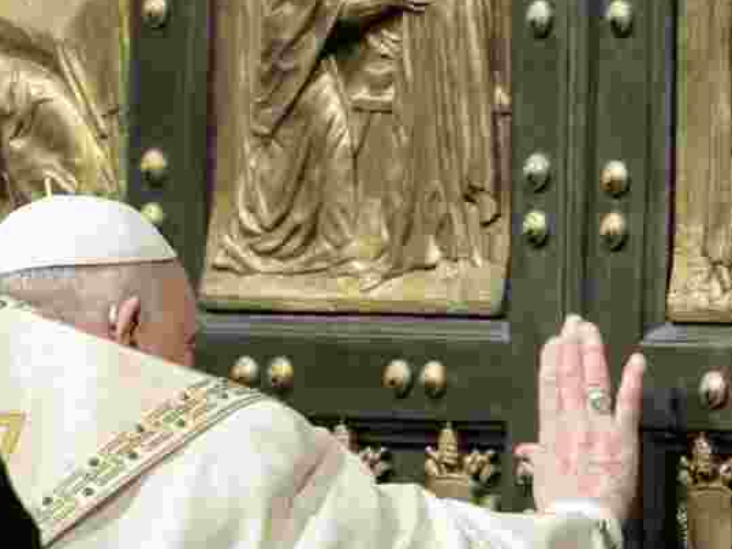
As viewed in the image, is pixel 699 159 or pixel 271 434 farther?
pixel 699 159

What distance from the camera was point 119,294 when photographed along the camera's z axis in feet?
25.6

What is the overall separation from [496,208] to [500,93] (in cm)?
21

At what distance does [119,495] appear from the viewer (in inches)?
281

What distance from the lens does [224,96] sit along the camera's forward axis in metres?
9.33

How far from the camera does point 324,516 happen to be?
7281 millimetres

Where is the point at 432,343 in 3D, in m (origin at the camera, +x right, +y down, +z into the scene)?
(0.12, 0.12, 8.94)

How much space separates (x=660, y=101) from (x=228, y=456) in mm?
1772

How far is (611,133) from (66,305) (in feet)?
4.41

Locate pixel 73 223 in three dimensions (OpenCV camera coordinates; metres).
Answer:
(-0.46, -0.08, 7.93)

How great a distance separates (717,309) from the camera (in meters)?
8.61

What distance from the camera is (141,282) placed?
25.7 feet

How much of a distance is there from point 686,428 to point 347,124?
3.04ft

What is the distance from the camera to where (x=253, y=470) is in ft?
23.6

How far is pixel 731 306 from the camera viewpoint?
8584 mm

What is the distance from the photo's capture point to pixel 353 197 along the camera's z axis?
9097 mm

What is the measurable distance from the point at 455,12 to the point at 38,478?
6.81 ft

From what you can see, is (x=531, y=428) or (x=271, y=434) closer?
(x=271, y=434)

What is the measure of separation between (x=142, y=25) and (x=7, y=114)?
0.34 metres

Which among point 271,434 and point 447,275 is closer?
point 271,434

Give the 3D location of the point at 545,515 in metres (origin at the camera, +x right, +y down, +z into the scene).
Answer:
(0.28, 0.38, 7.93)
